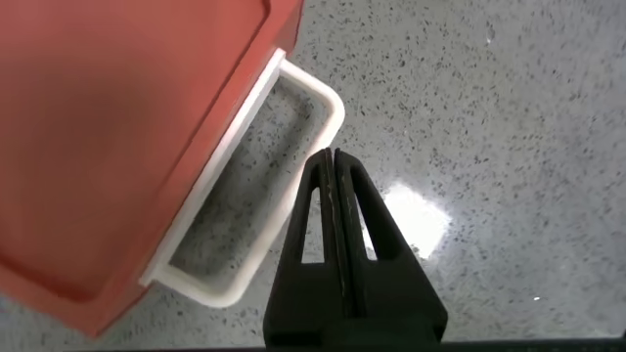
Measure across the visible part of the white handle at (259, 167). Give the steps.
Physical size: about 14.6 cm
Endpoints: (186, 295), (312, 77)
Size in the image = sqrt((312 - 186)^2 + (295 - 77)^2) = 252 px
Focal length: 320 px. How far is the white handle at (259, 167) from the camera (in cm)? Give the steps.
Distance = focal length * physical size / size in the image = 320 * 14.6 / 252 = 18.5 cm
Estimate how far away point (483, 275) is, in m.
0.246
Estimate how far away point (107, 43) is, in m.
0.149
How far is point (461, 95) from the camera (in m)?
0.244
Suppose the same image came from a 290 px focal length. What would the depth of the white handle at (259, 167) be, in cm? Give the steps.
Distance = focal length * physical size / size in the image = 290 * 14.6 / 252 = 16.8 cm
